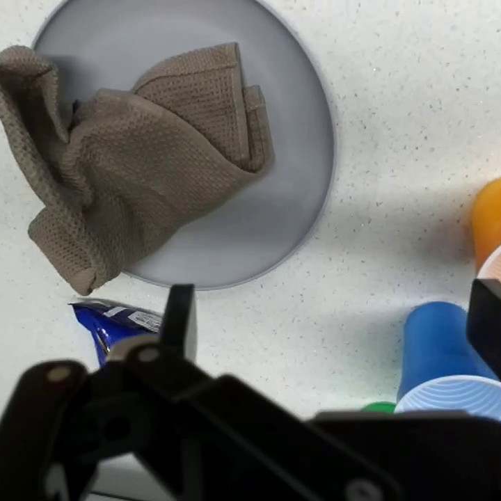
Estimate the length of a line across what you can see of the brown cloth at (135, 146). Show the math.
Real span ≈ 18.2 cm
Endpoints: (26, 177), (265, 110)
Span in the image = sqrt((265 - 26)^2 + (177 - 110)^2) = 248 px
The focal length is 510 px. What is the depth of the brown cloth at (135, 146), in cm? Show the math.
Depth = focal length * real span / span in the image = 510 * 18.2 / 248 = 37.4 cm
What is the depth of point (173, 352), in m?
0.117
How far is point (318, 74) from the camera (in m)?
0.368
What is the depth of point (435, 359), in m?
0.358
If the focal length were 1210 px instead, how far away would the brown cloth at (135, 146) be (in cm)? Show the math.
Depth = focal length * real span / span in the image = 1210 * 18.2 / 248 = 88.8 cm
